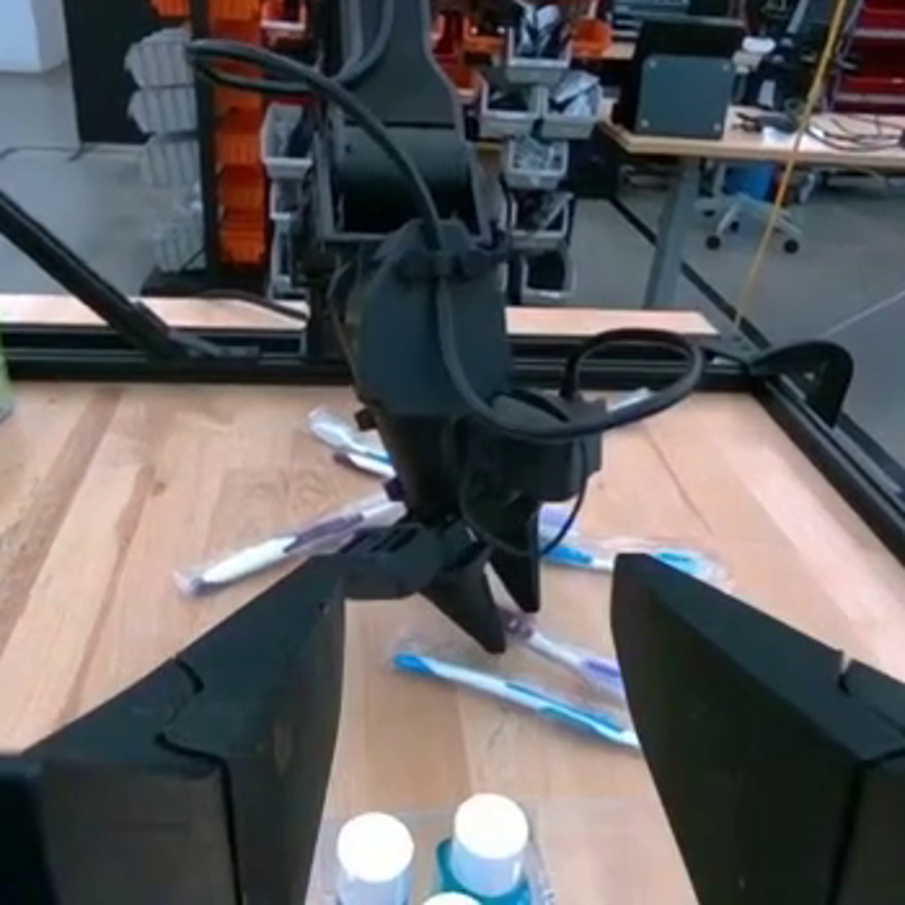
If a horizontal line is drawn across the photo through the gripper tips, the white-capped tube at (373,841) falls below it.
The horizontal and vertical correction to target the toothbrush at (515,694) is 4.8 cm to the right and 20.9 cm down.
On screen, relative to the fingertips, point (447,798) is lower.
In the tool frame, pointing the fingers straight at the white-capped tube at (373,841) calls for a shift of 1.8 cm to the left and 14.7 cm down.
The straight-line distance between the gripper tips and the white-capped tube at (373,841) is 17.7 cm.
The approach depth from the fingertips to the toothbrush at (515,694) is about 25.0 cm.
